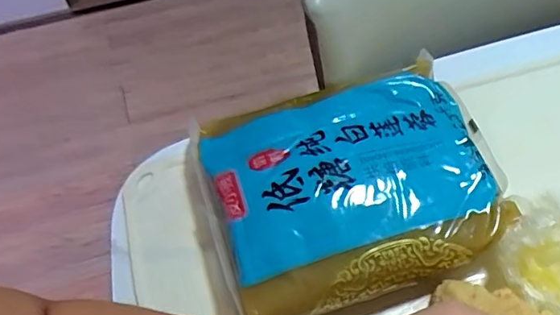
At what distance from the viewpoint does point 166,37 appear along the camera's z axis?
1.652 m

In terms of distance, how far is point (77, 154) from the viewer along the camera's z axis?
144.3 cm

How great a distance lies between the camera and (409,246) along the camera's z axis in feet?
1.213

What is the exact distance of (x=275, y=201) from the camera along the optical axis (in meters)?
0.391

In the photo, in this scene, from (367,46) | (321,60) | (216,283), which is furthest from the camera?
(367,46)

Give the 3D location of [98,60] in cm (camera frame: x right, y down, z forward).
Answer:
(-54.5, -29.1, 168.4)

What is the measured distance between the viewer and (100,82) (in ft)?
5.299

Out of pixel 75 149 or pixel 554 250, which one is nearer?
pixel 554 250

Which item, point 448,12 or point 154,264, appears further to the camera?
point 448,12

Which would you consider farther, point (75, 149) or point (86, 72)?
point (86, 72)

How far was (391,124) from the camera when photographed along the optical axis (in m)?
0.426

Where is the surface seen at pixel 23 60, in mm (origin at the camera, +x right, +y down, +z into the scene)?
(-754, -285, 1673)

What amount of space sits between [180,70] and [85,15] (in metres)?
0.366

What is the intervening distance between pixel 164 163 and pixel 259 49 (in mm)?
1158

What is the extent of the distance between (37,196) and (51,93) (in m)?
0.375

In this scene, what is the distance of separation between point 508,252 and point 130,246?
306mm

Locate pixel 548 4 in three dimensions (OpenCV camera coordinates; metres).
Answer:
(0.304, -0.174, 0.563)

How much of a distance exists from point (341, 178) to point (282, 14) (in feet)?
4.320

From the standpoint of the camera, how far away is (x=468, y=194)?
0.383 m

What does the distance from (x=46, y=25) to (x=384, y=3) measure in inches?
56.11

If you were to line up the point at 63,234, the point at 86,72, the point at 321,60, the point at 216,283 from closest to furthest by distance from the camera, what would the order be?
the point at 216,283, the point at 321,60, the point at 63,234, the point at 86,72

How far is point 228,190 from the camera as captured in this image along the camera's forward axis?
412 mm

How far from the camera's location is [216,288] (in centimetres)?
42.8
